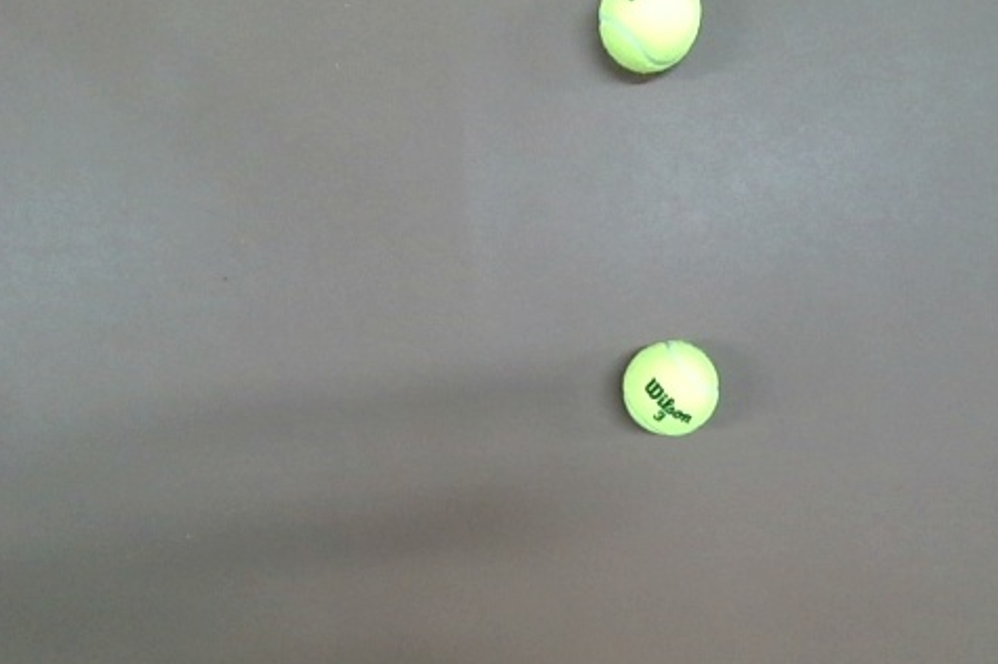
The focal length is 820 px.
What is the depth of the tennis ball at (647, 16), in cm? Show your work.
Real span: about 6.4 cm
Endpoints: (599, 16), (698, 16)
Apparent span = 698 - 599 = 99 px
Distance = focal length * real span / apparent span = 820 * 6.4 / 99 = 53.0 cm
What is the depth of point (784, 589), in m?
0.65
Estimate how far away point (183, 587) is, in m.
0.66
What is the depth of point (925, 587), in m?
0.65
